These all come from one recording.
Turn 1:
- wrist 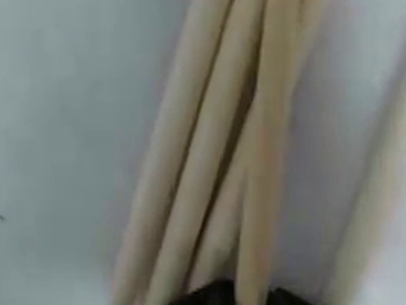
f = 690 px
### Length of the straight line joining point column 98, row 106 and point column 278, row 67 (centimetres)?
3 centimeters

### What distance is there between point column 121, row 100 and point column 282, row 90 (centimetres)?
3 centimeters

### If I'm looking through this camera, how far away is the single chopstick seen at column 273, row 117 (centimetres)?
12 centimeters

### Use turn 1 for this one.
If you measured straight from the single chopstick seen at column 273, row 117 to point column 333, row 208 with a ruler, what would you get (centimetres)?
2 centimeters

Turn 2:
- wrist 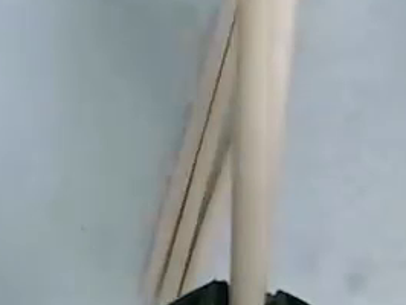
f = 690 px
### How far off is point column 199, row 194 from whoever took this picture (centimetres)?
22 centimeters

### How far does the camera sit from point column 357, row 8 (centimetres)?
22 centimeters

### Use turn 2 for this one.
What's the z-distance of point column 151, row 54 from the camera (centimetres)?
22 centimeters

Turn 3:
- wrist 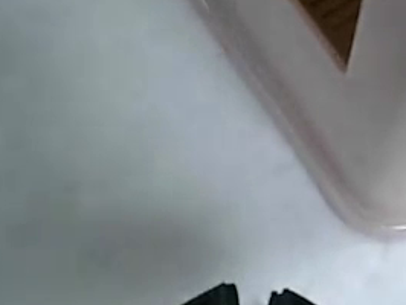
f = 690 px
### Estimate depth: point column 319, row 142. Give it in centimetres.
17 centimeters

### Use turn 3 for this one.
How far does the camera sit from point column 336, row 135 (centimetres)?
15 centimeters

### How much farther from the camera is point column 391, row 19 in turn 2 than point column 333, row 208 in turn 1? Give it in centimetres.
10 centimeters

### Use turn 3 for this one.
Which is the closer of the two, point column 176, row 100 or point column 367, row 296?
point column 367, row 296

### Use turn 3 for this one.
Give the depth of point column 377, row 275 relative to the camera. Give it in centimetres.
17 centimeters

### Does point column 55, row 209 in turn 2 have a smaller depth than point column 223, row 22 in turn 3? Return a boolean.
false

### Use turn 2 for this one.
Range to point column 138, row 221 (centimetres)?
22 centimeters

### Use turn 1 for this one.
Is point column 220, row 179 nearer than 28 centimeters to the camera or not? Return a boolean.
true

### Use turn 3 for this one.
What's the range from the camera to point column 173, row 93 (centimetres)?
19 centimeters

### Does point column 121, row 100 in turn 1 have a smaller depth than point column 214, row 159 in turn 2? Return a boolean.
true

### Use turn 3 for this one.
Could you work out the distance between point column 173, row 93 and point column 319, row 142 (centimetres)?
4 centimeters

